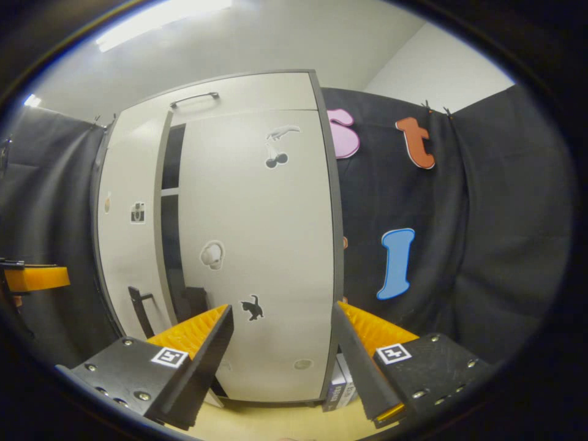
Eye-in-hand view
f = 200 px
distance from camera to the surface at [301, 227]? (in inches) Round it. 12 in
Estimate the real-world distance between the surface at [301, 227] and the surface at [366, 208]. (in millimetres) 410 mm
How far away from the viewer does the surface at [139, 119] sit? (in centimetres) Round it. 31 cm
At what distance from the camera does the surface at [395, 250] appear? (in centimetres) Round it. 64 cm
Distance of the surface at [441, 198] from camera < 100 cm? yes
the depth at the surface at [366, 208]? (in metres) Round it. 0.63 m
